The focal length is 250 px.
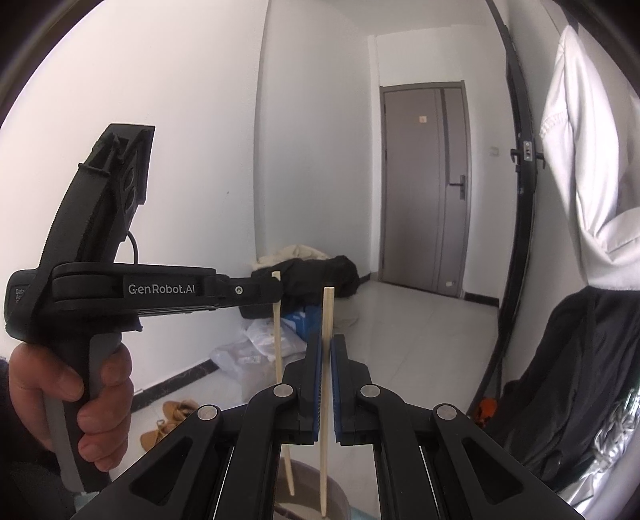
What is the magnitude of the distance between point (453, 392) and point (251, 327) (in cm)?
103.6

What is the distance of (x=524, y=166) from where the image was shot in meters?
0.454

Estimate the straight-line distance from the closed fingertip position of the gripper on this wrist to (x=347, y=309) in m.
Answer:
1.494

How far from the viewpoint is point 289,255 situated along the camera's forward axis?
1.291 metres

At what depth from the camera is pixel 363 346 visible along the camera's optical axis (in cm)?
137.2

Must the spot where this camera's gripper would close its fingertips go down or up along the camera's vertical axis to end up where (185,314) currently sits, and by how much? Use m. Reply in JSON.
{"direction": "down", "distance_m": 0.125}

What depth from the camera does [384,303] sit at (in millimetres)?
1954

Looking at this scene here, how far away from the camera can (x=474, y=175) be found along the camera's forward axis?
1.680m

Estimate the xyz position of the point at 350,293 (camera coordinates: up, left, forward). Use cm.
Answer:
(-9.5, -13.6, 142.9)

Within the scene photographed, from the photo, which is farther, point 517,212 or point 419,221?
point 419,221

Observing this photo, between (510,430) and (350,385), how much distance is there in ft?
0.945

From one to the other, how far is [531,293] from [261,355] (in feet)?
3.951

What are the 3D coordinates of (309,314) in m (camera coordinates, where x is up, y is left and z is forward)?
(-0.184, 0.089, 1.224)

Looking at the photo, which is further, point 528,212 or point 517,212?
point 517,212

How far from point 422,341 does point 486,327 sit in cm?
58.4

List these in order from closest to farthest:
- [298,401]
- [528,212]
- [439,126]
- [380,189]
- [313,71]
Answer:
1. [298,401]
2. [528,212]
3. [313,71]
4. [439,126]
5. [380,189]

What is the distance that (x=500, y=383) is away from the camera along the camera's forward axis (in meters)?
0.868

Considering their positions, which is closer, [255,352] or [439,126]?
[255,352]

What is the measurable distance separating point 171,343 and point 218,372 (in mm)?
295

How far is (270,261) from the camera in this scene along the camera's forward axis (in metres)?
1.181

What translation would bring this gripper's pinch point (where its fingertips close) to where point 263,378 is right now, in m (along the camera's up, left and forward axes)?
(-0.381, 0.264, 0.806)

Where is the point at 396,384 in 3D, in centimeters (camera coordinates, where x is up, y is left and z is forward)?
(-50.1, -32.4, 104.5)

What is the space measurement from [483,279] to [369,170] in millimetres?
1429

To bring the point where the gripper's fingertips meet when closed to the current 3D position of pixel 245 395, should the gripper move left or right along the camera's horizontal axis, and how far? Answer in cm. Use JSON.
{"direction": "left", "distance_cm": 32.9}

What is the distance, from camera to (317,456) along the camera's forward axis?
0.685 metres

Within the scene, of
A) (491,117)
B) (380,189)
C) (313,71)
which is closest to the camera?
(313,71)

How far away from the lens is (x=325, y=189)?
163.9 cm
